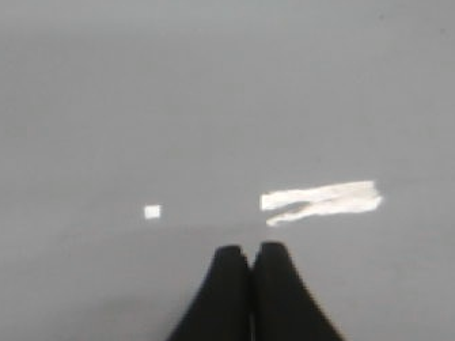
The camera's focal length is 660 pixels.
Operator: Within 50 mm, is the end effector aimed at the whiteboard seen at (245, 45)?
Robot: yes
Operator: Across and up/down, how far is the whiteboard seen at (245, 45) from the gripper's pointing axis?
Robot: Left: 0.1 cm, then up: 3.2 cm.
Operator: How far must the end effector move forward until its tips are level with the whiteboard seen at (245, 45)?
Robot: Approximately 4.8 cm.
